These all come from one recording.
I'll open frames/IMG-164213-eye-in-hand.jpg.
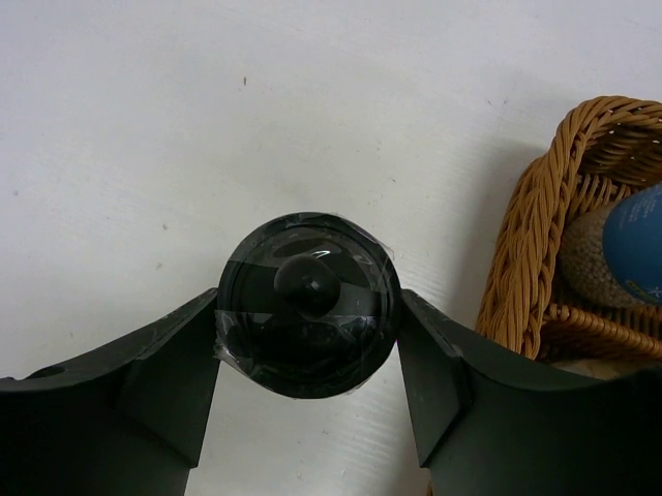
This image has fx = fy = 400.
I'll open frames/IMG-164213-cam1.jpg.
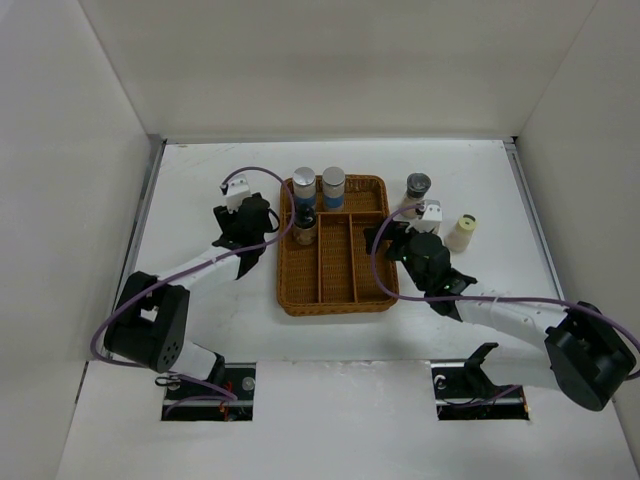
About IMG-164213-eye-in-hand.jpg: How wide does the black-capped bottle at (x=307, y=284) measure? Looks like 5.9 cm.
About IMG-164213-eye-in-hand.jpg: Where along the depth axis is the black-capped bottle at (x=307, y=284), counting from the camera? Depth: 11.0 cm.
